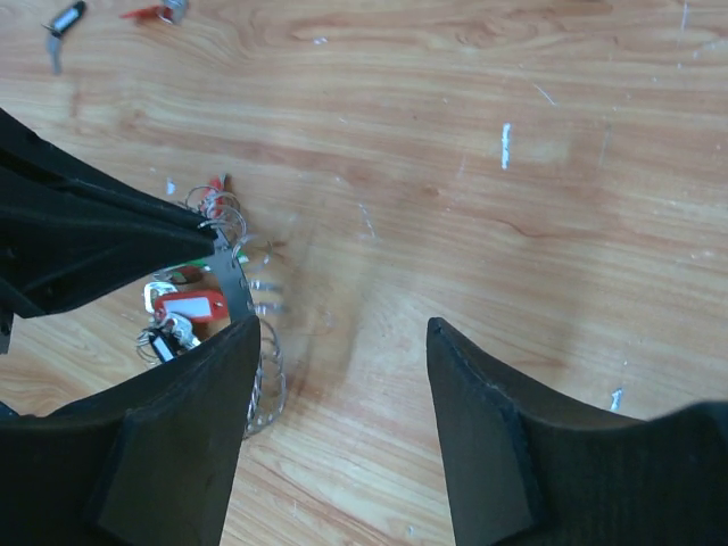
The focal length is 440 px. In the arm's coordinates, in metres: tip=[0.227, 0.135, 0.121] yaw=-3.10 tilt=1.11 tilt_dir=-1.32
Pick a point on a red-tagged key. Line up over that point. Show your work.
Red-tagged key: at (200, 306)
Going straight down, the gripper lands at: (426, 340)
Gap right in the image ≈ -0.147 m
Gap up in the image ≈ 0.024 m
Image right, in the arm's axes = (cos(yaw), sin(yaw)) = (cos(-3.10), sin(-3.10)) = (-0.999, -0.042)
Image up, in the arm's axes = (-sin(yaw), cos(yaw)) = (0.042, -0.999)
Move = gap right * image right + gap up * image up = -0.147 * (-0.999, -0.042) + 0.024 * (0.042, -0.999) = (0.148, -0.018) m
New position = tip + move = (0.227, 0.135) + (0.148, -0.018) = (0.375, 0.117) m
Length of the move = sqrt(0.148^2 + (-0.018)^2) = 0.149 m
Lined up before the move (within 0.02 m)? 0.149 >= 0.02, so no
